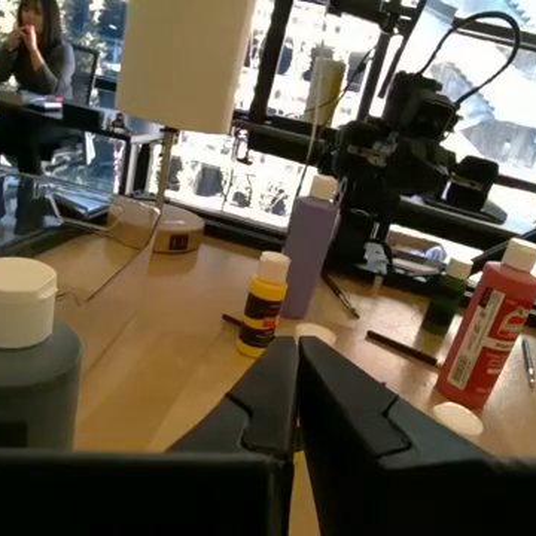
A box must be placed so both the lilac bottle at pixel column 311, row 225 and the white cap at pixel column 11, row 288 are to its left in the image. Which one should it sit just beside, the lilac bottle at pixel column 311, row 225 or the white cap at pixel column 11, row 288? the lilac bottle
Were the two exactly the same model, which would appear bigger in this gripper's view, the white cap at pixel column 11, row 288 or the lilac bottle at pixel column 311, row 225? the white cap
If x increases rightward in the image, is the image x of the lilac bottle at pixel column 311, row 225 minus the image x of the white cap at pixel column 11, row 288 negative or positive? positive
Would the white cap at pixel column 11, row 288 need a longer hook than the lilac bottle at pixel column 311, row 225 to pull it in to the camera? no
